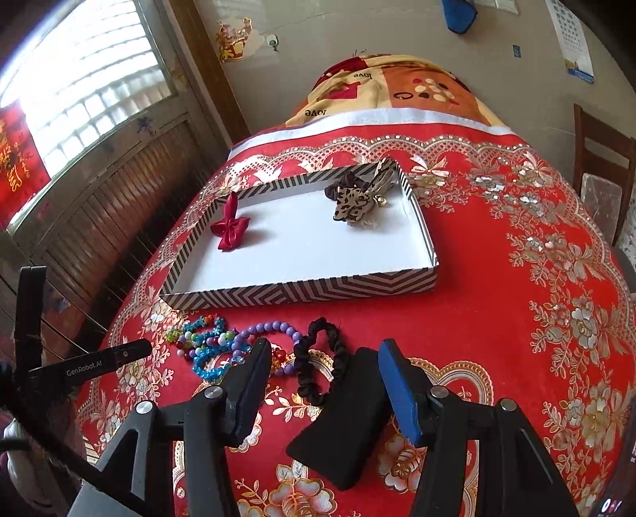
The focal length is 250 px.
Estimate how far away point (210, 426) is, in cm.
5.9
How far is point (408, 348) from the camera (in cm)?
19.8
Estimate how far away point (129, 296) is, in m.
0.373
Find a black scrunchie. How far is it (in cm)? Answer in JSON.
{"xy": [308, 386], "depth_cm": 19.1}
